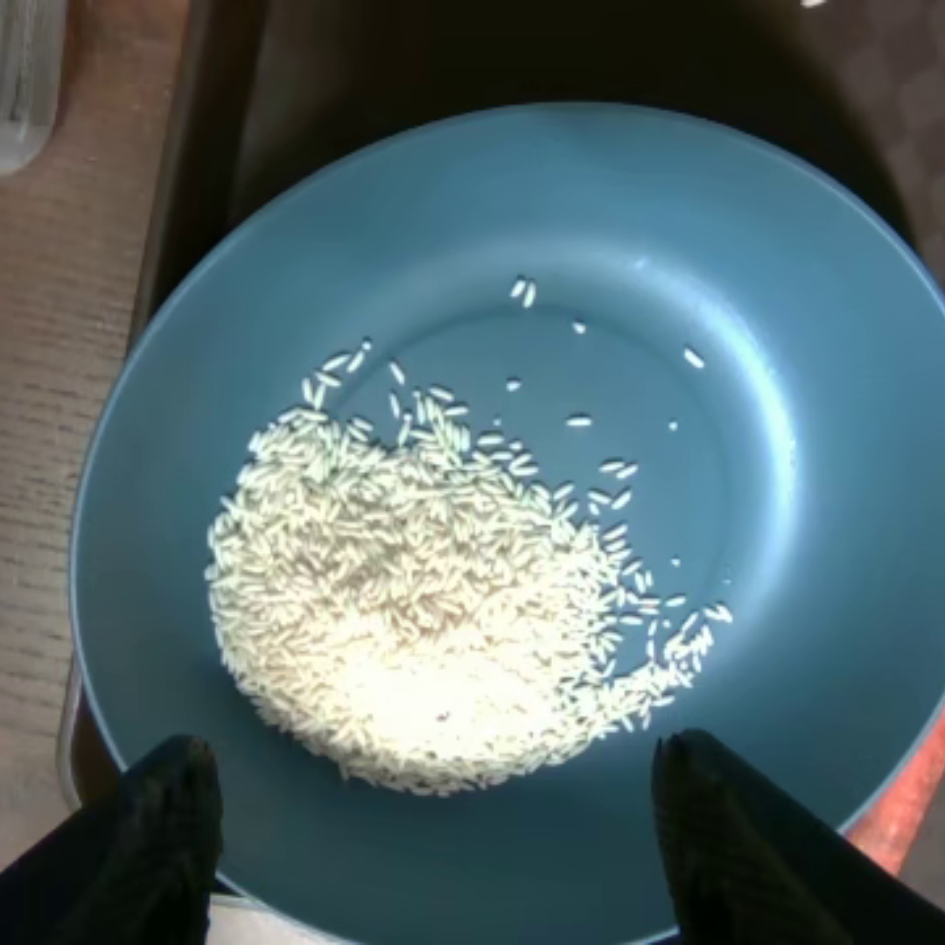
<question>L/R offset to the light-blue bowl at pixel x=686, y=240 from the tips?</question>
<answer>Best guess: 5.6 centimetres to the right.</answer>
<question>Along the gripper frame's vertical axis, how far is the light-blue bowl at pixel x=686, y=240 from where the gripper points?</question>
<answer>It's 3.5 centimetres up.</answer>
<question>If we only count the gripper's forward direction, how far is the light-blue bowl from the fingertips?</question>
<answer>Close to 12.5 centimetres.</answer>
